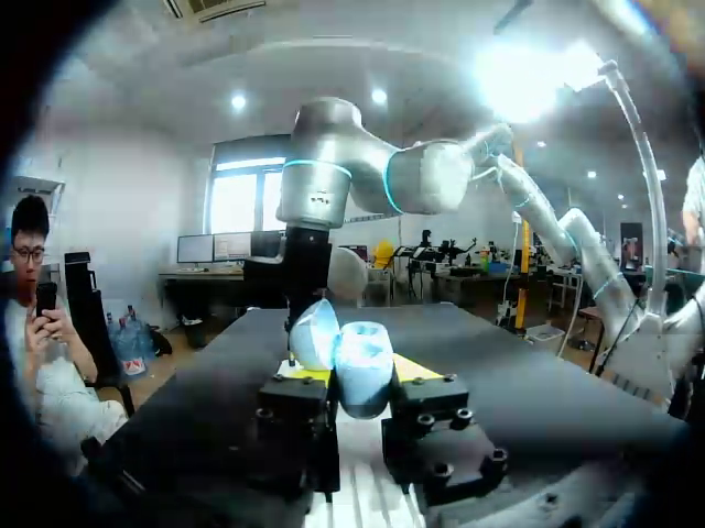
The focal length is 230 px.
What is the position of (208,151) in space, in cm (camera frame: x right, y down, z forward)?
(-214.0, -164.0, 238.7)

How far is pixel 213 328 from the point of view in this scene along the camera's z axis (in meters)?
2.083

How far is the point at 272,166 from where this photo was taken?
2666 millimetres

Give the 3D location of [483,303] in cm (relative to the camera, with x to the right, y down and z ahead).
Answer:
(89.7, 25.4, 155.6)

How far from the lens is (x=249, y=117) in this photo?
2.079m

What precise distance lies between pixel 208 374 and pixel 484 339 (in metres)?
0.531

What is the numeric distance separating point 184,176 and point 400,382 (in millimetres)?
3497

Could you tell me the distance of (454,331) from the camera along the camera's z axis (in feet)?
1.649

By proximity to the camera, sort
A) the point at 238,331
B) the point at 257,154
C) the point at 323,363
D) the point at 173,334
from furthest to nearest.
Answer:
1. the point at 257,154
2. the point at 173,334
3. the point at 238,331
4. the point at 323,363

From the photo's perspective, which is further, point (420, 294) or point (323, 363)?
point (420, 294)

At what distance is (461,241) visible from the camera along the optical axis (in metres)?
2.817

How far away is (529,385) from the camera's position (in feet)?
0.783

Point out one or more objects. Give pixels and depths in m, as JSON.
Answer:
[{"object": "case", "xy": [361, 365], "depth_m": 0.098}]

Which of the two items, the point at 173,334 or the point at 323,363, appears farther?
the point at 173,334

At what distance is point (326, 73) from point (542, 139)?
112.09 inches

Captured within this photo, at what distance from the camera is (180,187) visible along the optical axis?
86.34 inches

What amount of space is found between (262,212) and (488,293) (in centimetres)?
266.1

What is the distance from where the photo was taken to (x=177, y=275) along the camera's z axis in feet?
5.938
